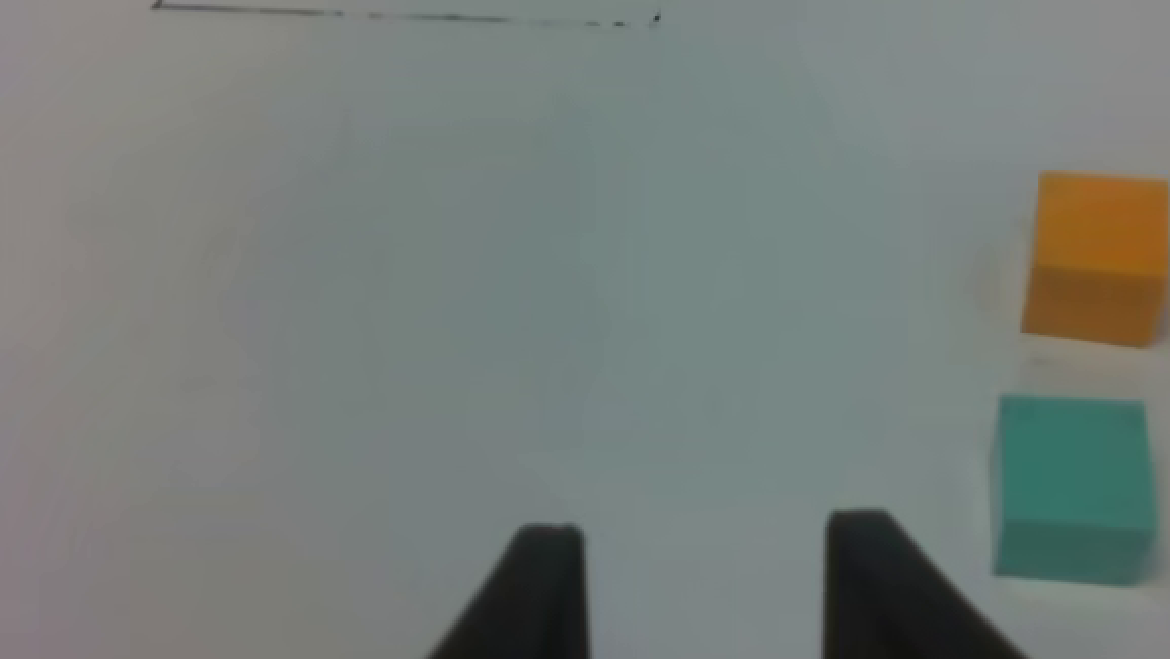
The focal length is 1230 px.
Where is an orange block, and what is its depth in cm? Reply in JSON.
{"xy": [1102, 252], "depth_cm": 39.0}
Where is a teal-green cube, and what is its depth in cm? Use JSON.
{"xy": [1075, 520], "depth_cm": 34.0}
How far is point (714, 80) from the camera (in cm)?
51.1
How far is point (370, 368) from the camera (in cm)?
43.8
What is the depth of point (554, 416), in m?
0.416
